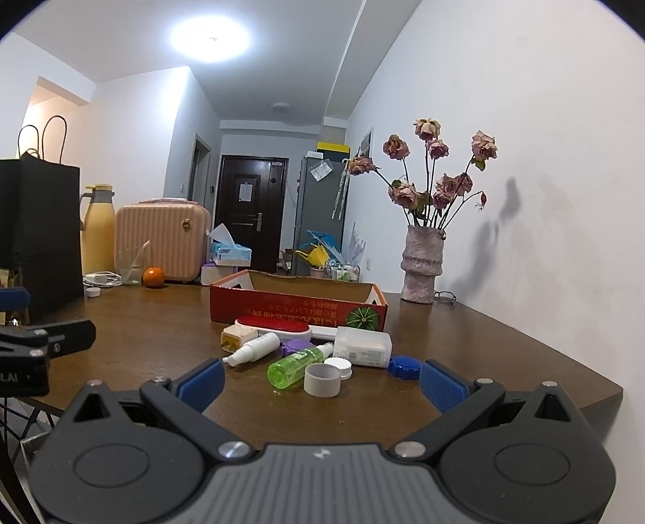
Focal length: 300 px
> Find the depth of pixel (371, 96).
2.434 m.
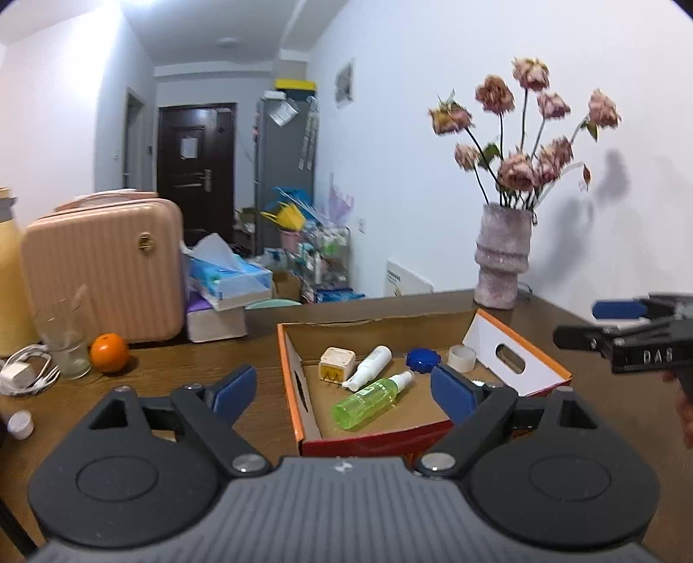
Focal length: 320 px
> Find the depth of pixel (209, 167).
4.099 m.
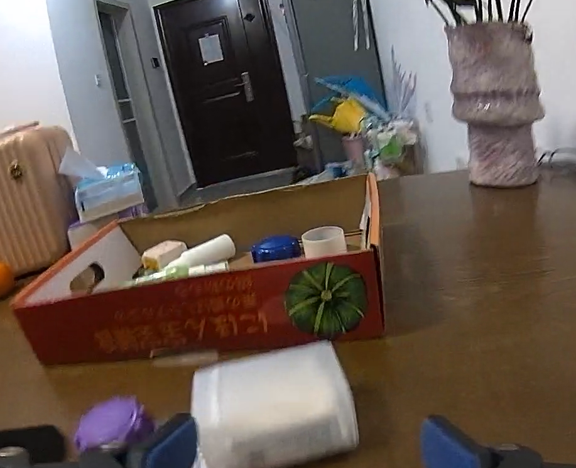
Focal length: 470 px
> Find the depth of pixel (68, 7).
2.783 m.
